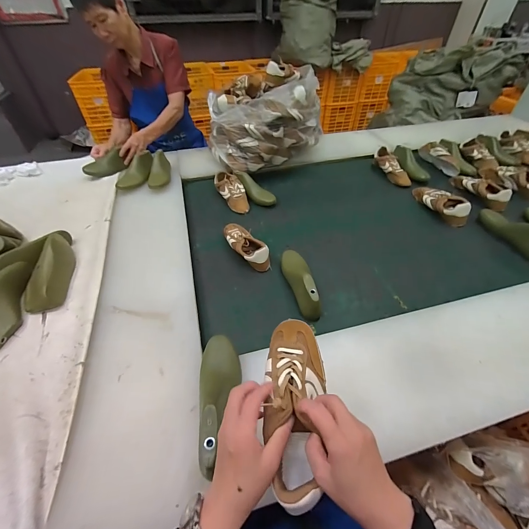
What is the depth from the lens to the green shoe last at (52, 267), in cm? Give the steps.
Edge pixels: (65, 232), (38, 313)
Actual size across the view ≈ 22.2 cm
Size in the image = sqrt((65 - 38)^2 + (313 - 232)^2) = 85 px
Focal length ≈ 270 px
Depth = focal length * actual size / size in the image = 270 * 22.2 / 85 = 70.5 cm
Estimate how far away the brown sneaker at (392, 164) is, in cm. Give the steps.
Edge pixels: (378, 148), (409, 187)
Actual size across the view ≈ 21.7 cm
Size in the image = sqrt((409 - 378)^2 + (187 - 148)^2) = 50 px
Depth = focal length * actual size / size in the image = 270 * 21.7 / 50 = 117.2 cm
